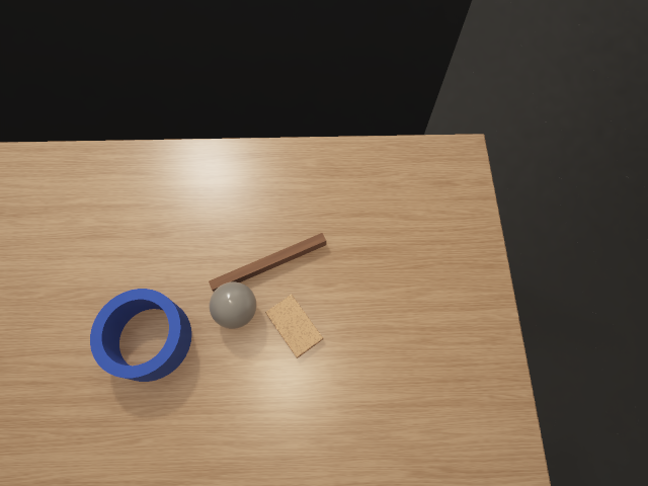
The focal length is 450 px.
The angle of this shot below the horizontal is 68°.
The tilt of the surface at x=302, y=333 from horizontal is 0°.
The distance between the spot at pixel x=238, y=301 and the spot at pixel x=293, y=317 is 3.0 inches.
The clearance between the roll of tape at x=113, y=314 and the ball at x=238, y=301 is 1.3 inches.
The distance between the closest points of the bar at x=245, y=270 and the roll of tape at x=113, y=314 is 1.7 inches.
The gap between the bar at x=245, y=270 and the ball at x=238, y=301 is 0.3 inches.
